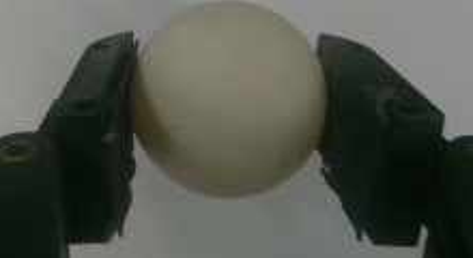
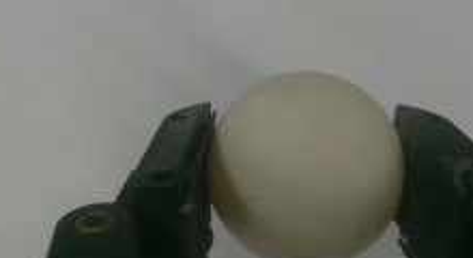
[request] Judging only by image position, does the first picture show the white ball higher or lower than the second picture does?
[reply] higher
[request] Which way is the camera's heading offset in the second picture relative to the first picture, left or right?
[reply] left
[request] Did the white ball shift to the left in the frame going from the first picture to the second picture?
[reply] no
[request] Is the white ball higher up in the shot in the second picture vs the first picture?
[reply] no
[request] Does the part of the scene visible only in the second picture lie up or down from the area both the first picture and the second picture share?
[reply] up
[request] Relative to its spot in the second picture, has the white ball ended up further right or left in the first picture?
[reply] left
